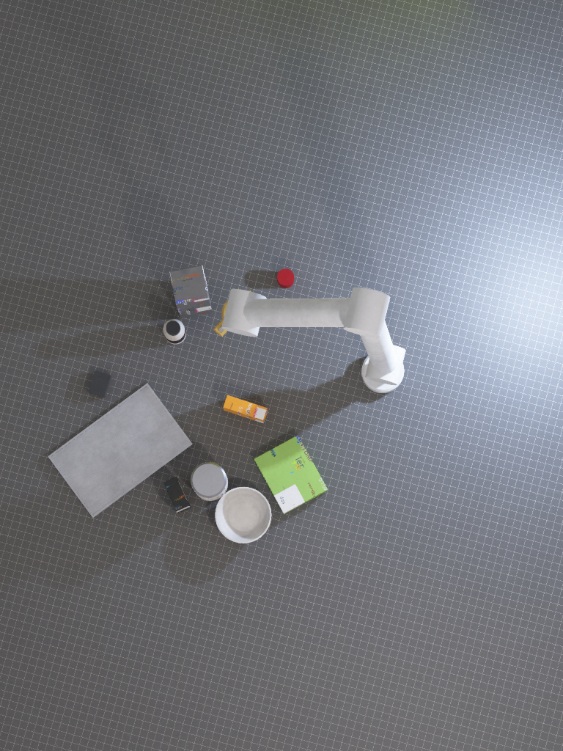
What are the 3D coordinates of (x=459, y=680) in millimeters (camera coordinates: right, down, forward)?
(370, 635, 4672)

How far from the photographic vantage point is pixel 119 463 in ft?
15.503

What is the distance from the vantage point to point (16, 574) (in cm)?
470.3

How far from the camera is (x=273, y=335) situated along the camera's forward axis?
475.7 cm

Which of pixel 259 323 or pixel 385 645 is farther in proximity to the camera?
pixel 385 645

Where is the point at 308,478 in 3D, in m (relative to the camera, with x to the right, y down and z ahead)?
(0.057, 0.215, 4.690)

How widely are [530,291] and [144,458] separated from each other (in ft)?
2.924

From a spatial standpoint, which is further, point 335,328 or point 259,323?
point 335,328

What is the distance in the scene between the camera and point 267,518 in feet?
15.365

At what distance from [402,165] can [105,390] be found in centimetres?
79.4

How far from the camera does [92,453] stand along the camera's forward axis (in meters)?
4.728

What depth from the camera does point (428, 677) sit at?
467.3 cm

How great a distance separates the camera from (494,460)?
4.724 metres

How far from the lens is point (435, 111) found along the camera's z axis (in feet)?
15.782

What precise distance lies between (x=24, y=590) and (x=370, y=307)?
1.182 metres

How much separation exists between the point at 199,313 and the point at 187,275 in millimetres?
197
